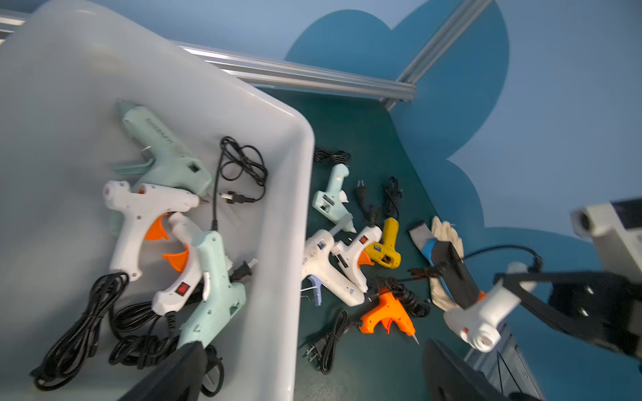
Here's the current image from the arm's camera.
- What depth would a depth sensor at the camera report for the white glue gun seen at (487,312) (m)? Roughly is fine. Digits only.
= 0.26
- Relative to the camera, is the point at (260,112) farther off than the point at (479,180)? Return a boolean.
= false
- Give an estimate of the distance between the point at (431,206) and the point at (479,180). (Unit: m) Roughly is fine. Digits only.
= 0.13
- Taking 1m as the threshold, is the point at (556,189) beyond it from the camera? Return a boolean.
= false
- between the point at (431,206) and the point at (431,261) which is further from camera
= point at (431,206)
